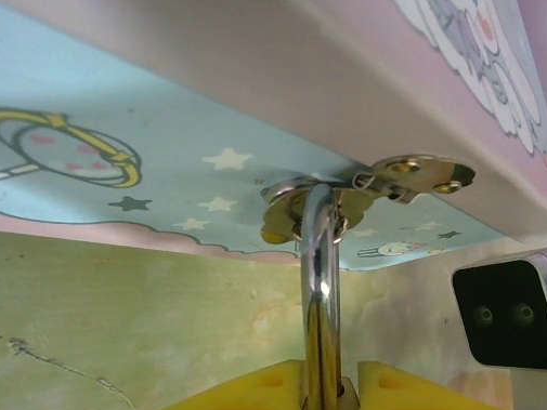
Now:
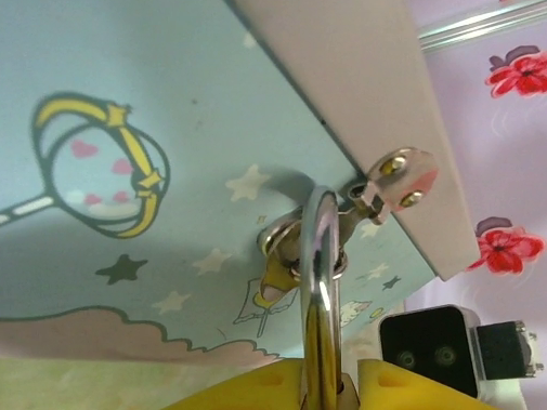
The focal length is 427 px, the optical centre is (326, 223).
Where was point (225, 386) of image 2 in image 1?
on the gripper
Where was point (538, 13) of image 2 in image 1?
out of view
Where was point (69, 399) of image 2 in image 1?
[259, 281]
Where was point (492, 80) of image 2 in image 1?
out of view
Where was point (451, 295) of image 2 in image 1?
out of view
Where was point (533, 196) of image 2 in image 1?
out of view
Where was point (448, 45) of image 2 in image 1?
out of view
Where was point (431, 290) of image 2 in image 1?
out of view
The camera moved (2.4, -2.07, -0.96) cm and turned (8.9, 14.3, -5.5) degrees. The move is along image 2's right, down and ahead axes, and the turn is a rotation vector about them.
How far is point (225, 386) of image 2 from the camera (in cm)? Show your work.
Same point in image 1: it moves with the camera, so can't triangulate
Depth ≈ 7.7 cm
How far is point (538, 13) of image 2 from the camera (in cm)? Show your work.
Same point in image 1: out of view, so can't triangulate
Depth ≈ 65.0 cm
